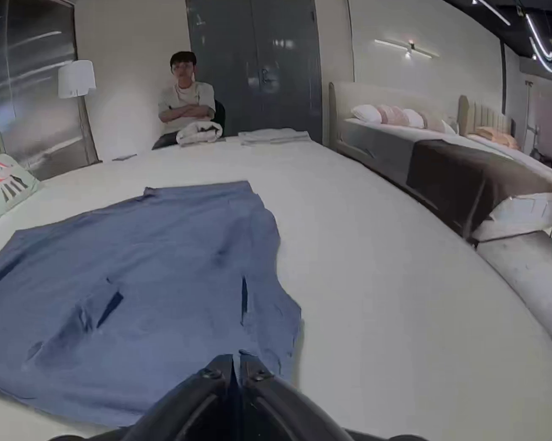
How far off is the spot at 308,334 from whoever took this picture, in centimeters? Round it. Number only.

19

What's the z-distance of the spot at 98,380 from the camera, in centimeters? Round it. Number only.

11

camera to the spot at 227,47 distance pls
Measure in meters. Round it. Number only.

2.21

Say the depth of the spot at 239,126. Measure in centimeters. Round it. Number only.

264

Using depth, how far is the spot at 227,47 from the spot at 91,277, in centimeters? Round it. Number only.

283

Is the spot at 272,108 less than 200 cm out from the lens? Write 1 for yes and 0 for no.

0

